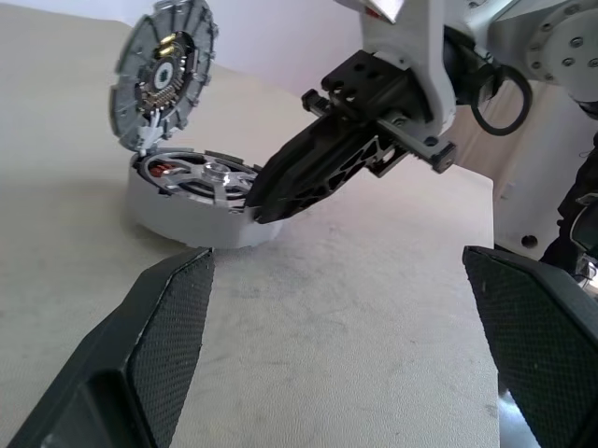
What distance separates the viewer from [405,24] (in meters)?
0.167

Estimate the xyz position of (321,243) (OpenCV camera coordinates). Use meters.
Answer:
(0.014, 0.010, 0.266)

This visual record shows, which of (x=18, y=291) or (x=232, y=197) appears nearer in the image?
(x=18, y=291)

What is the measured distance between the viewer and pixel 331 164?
0.185 meters

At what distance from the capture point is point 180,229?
0.193m

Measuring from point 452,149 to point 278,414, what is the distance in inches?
5.70

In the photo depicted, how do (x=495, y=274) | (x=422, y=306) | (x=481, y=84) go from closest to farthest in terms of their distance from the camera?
(x=495, y=274), (x=481, y=84), (x=422, y=306)

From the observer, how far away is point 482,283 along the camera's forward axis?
0.093 m

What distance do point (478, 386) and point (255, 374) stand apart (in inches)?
4.67

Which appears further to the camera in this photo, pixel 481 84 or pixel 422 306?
pixel 422 306

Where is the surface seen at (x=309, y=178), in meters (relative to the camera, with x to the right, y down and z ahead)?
(0.004, -0.026, 0.184)

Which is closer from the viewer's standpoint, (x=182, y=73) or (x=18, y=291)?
(x=18, y=291)

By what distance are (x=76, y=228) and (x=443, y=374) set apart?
214 mm

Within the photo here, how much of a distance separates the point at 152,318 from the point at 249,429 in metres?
0.095

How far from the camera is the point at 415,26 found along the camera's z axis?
163mm

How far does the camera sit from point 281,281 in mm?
217

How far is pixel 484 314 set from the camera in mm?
93

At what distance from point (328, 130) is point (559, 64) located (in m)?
0.137

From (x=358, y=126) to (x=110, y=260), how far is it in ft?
0.473

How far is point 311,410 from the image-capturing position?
0.152 metres

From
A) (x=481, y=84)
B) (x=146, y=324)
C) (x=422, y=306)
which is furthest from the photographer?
(x=422, y=306)

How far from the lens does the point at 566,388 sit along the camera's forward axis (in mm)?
64

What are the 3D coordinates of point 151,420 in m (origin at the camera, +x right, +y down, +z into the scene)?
(-0.026, 0.033, 0.063)
